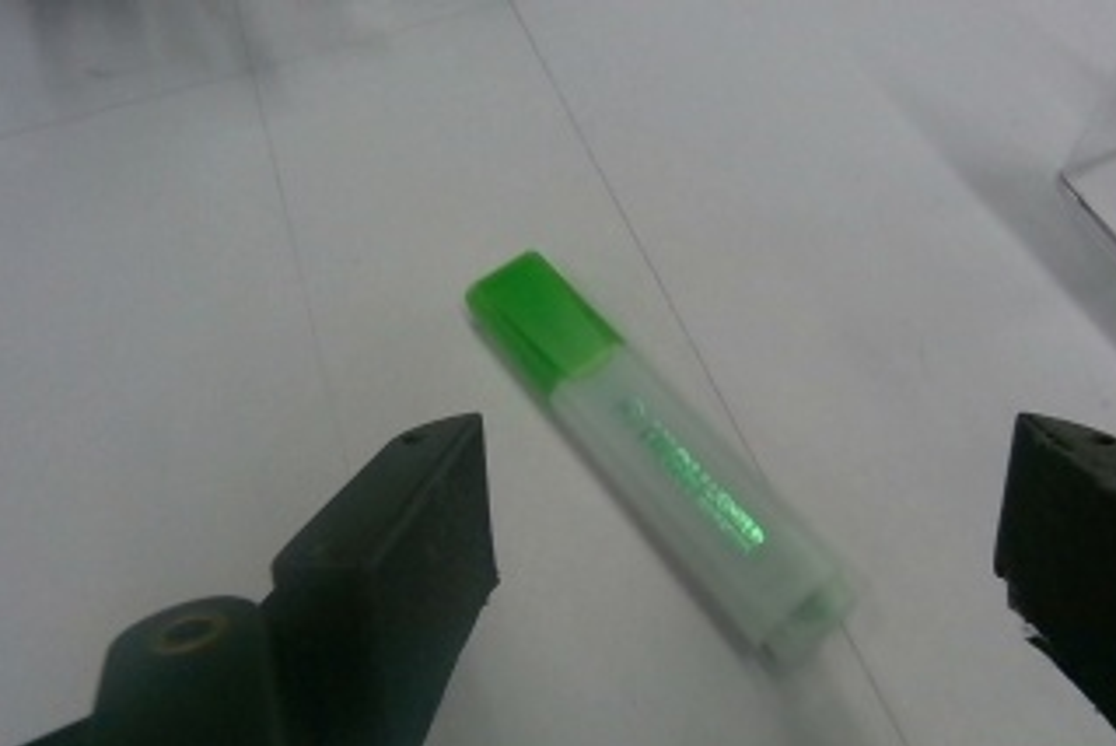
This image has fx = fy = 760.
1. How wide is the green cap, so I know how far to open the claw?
2.2 cm
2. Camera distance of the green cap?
18.1 cm
